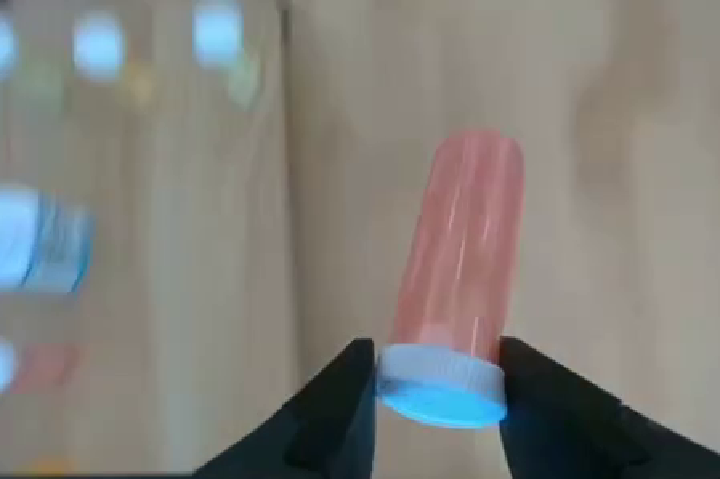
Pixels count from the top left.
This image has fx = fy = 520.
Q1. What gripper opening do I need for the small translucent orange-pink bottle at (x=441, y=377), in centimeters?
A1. 2.2 centimeters

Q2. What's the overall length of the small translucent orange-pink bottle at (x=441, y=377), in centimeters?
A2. 6.5 centimeters

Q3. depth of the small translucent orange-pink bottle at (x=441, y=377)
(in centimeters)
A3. 9.2 centimeters

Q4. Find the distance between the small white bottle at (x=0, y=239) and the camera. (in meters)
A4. 0.255 meters

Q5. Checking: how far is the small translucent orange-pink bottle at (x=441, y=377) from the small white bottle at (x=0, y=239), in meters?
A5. 0.263 meters

